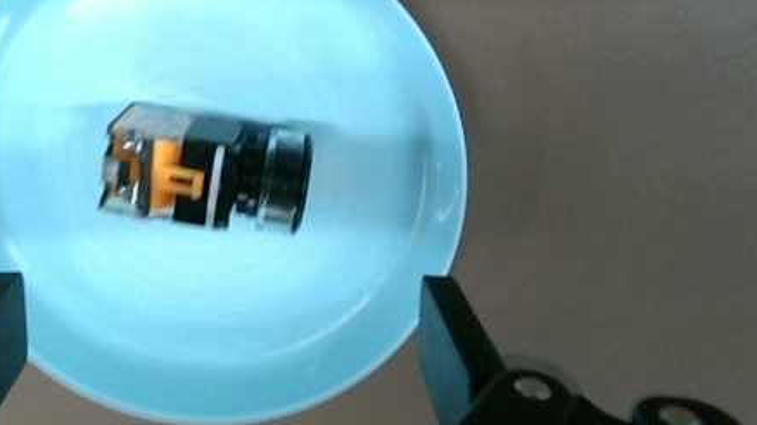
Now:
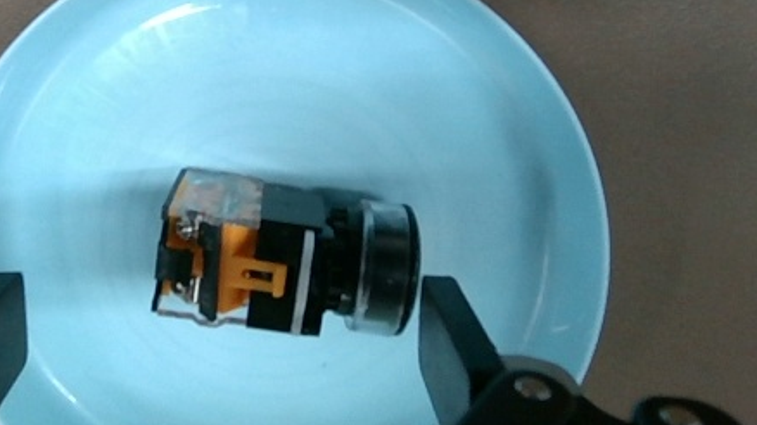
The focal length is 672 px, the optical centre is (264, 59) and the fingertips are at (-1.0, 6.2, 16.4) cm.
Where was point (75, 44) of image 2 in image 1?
out of view
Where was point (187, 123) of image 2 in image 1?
[137, 65]
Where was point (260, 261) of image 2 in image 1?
[182, 169]
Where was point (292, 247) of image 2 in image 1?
[207, 158]
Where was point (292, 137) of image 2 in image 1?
[223, 80]
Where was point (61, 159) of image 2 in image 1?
[34, 93]
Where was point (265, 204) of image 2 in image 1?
[191, 128]
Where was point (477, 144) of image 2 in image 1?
[370, 89]
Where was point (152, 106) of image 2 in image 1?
[109, 51]
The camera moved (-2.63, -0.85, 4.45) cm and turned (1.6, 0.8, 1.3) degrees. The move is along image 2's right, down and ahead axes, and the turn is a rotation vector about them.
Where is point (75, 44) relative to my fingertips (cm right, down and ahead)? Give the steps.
Same point in image 1: out of view, so can't triangulate
Depth ~ 18.5 cm
Right of the camera = (x - centre x) * depth / focal length = (75 - 264) * 18.5 / 672 = -5.2 cm
Down from the camera = (y - centre y) * depth / focal length = (44 - 59) * 18.5 / 672 = -0.4 cm
From the fingertips = (right, down, depth) - fingertips = (-5.2, -0.4, 18.5) - (-1.0, 6.2, 16.4) = (-4.2, -6.6, 2.1) cm
Is that point where the fingertips would close? no
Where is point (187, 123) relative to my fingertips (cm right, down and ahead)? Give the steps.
Same point in image 1: (137, 65)
Lens distortion: small
Corrected for the turn = (137, 65) rotated by (-1.6, -0.8, -1.3) degrees = (128, 87)
Disparity in x = 128 - 187 = -59 px
Pixels from centre = 128 - 264 = -136 px
Depth = (focal length * move right - pixels from centre * move ahead) / disparity = (672 * (-2.63) - (-136) * 4.45) / (-59) = (-1767.36 - (-605.2)) / (-59) = -1162.16 / (-59) = 19.7 cm
Right of the camera = (x - centre x) * depth / focal length = (187 - 264) * 19.7 / 672 = -2.3 cm
Down from the camera = (y - centre y) * depth / focal length = (123 - 59) * 19.7 / 672 = 1.9 cm
From the fingertips = (right, down, depth) - fingertips = (-2.3, 1.9, 19.7) - (-1.0, 6.2, 16.4) = (-1.3, -4.3, 3.3) cm
Is that point where the fingertips would close? no
